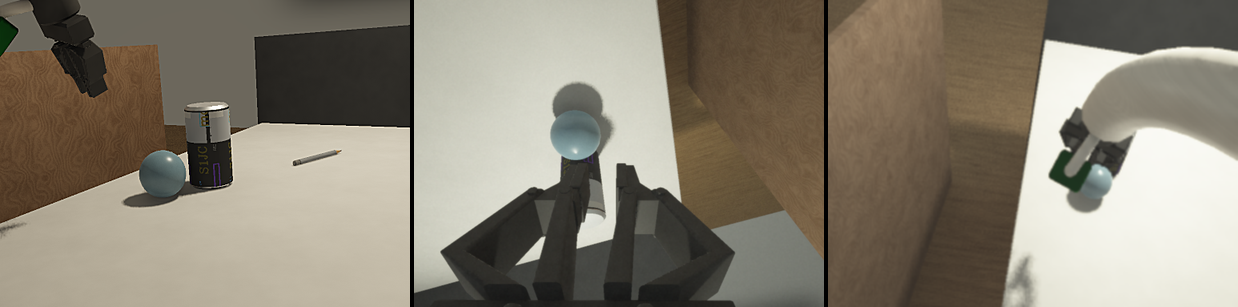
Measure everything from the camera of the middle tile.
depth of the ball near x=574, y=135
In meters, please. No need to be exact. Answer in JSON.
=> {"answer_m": 0.22}
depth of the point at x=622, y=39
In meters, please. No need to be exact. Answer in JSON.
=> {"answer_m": 0.20}
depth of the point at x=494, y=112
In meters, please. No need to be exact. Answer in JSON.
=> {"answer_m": 0.24}
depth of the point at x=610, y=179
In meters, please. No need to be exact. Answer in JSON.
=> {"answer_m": 0.42}
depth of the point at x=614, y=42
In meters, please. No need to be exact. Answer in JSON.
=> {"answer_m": 0.20}
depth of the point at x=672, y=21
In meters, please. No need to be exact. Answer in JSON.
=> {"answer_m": 0.90}
